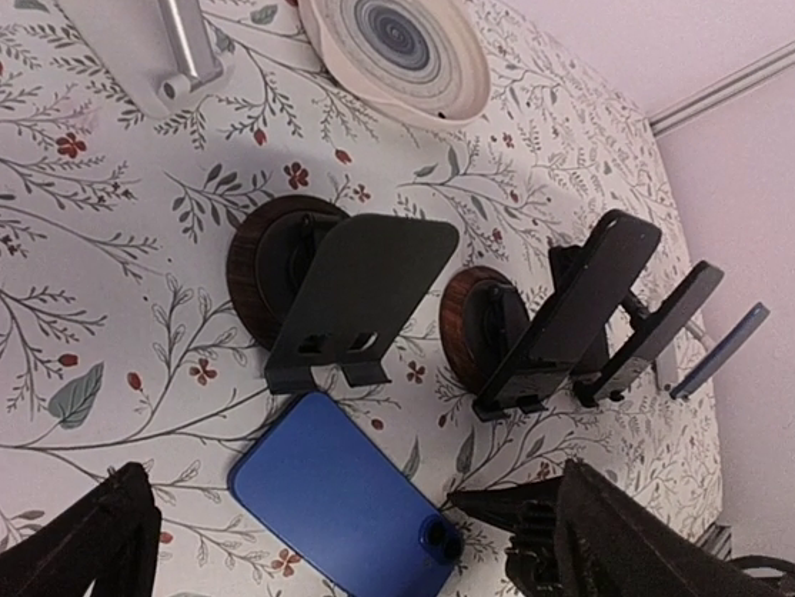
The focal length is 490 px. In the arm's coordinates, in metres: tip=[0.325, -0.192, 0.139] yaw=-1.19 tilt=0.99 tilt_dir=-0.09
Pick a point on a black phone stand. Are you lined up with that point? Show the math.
Black phone stand: pixel (326, 284)
Going straight down, the gripper lands at: (187, 460)
Error right in the picture ≈ 0.036 m
Error up in the picture ≈ 0.075 m
Picture right, in the arm's axes = (cos(yaw), sin(yaw)) = (cos(-1.19), sin(-1.19)) = (0.372, -0.928)
Picture up, in the arm's axes = (-sin(yaw), cos(yaw)) = (0.928, 0.372)
Move = error right · picture right + error up · picture up = 0.036 · (0.372, -0.928) + 0.075 · (0.928, 0.372) = (0.083, -0.006) m
Goal = tip + move = (0.325, -0.192) + (0.083, -0.006) = (0.408, -0.198) m
Distance to move = √(0.083² + (-0.006)²) = 0.083 m
Lined up (within 0.02 m)? 0.083 ≥ 0.02, so no
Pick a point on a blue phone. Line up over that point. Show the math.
Blue phone: pixel (317, 482)
Going straight down, the gripper lands at: (187, 460)
Error right in the picture ≈ 0.064 m
Error up in the picture ≈ -0.009 m
Picture right, in the arm's axes = (cos(yaw), sin(yaw)) = (cos(-1.19), sin(-1.19)) = (0.372, -0.928)
Picture up, in the arm's axes = (-sin(yaw), cos(yaw)) = (0.928, 0.372)
Move = error right · picture right + error up · picture up = 0.064 · (0.372, -0.928) + (-0.009) · (0.928, 0.372) = (0.015, -0.063) m
Goal = tip + move = (0.325, -0.192) + (0.015, -0.063) = (0.340, -0.255) m
Distance to move = √(0.015² + (-0.063)²) = 0.065 m
Already lined up (within 0.02 m)? 0.065 ≥ 0.02, so no
